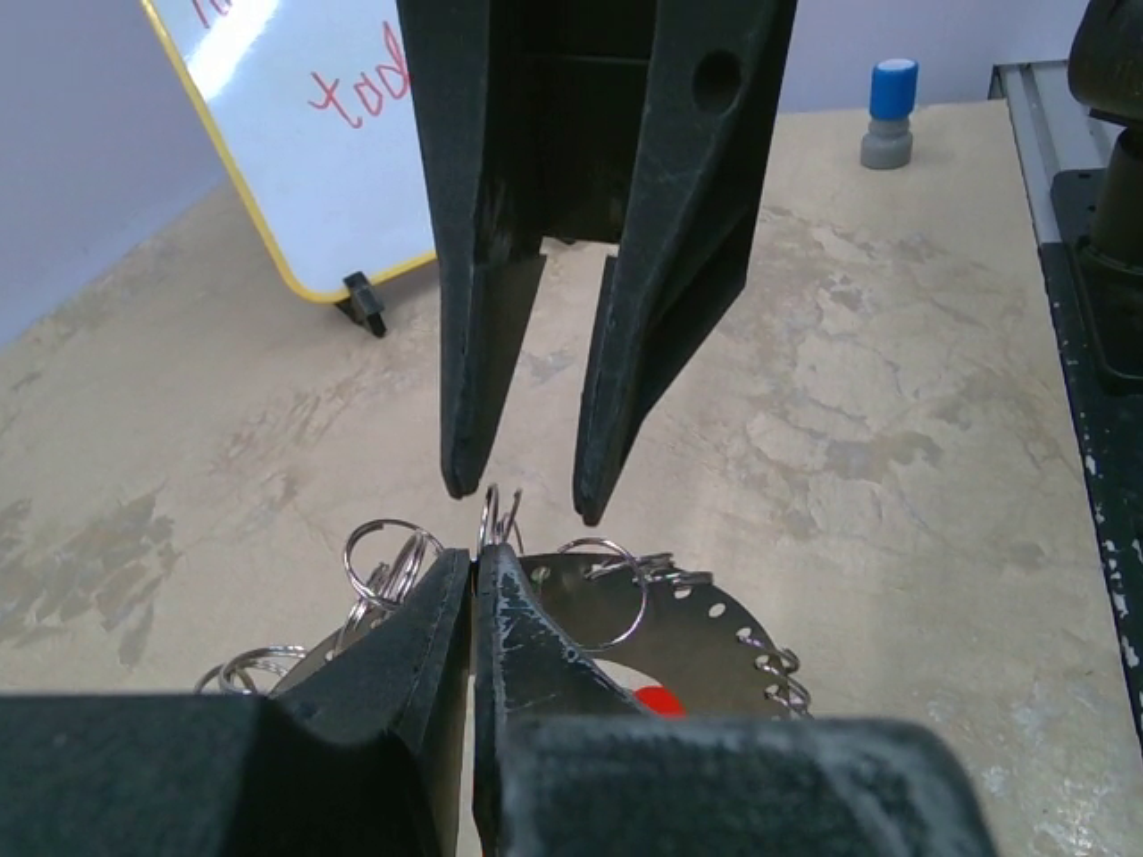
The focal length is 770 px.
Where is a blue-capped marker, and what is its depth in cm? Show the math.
Pixel: (893, 79)
Endpoints: (885, 167), (894, 59)
Size in pixels = sqrt((894 - 885)**2 + (167 - 59)**2) = 108 px
Physical size ~ 6.7 cm
Depth = focal length * physical size / size in pixels = 770 * 6.7 / 108 = 47.8 cm
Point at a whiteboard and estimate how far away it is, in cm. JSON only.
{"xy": [288, 63], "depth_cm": 47.6}
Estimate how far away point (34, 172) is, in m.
0.64
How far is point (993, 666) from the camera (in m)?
0.25
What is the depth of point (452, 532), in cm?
35.0
